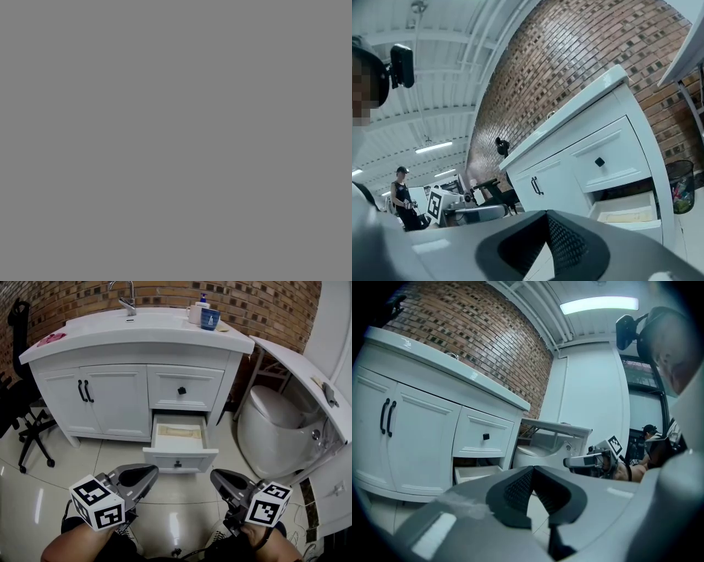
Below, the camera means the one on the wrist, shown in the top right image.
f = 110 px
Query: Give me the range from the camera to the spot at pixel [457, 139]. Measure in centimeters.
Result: Approx. 360.1cm
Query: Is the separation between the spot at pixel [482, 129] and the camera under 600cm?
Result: Yes
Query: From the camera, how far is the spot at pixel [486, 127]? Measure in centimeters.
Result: Approx. 238.0cm
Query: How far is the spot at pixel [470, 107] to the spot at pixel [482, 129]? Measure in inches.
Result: Approx. 30.9in
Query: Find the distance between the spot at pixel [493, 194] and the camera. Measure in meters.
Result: Approx. 0.952m
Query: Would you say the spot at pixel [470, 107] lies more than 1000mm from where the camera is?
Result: Yes
